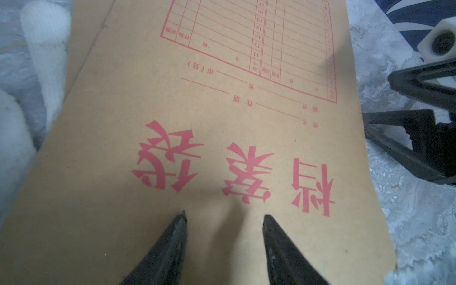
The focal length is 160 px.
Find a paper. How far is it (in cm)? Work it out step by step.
Location: (209, 121)
Edges: (45, 142), (364, 142)
Size in the image = 364 - 45 = 319 px
Real size: about 23.5 cm
Depth = focal length * real size / size in the image = 160 * 23.5 / 319 = 11.8 cm
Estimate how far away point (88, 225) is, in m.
0.08
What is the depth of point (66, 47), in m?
0.10
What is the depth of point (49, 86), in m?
0.09
